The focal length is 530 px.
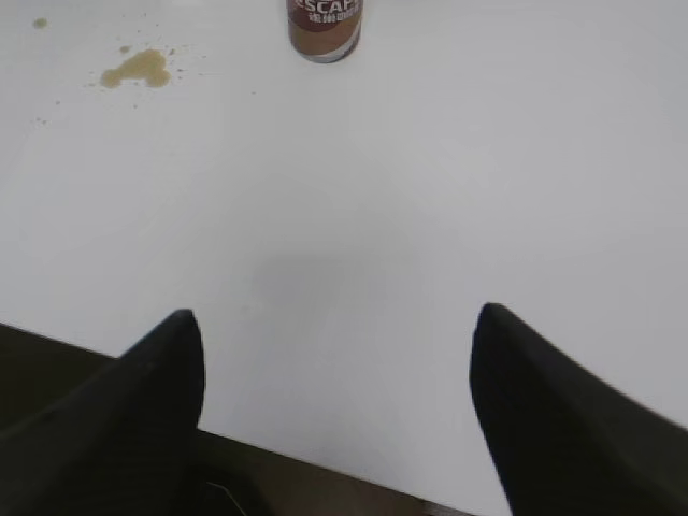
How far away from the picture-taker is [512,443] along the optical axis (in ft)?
0.33

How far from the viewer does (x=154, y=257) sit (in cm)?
34.8

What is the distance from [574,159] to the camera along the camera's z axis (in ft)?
1.27

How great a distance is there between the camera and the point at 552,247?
36.1 cm

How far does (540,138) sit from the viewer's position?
39.5 centimetres

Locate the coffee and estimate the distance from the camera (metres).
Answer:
[325,28], 0.380 metres

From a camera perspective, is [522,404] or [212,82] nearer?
[522,404]

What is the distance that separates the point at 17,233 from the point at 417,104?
293mm

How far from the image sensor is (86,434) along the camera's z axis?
72 millimetres

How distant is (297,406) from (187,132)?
209 mm

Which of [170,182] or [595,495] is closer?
[595,495]

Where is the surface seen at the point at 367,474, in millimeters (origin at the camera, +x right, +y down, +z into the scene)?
(12, 135, 304)

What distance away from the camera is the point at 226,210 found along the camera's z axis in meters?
0.36

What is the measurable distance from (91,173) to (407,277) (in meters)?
0.23

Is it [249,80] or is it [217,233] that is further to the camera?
[249,80]

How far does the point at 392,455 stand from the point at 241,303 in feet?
0.43

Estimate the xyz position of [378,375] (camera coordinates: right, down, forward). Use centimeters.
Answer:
(2.0, 8.4, 32.4)

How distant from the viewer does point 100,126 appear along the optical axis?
1.263ft
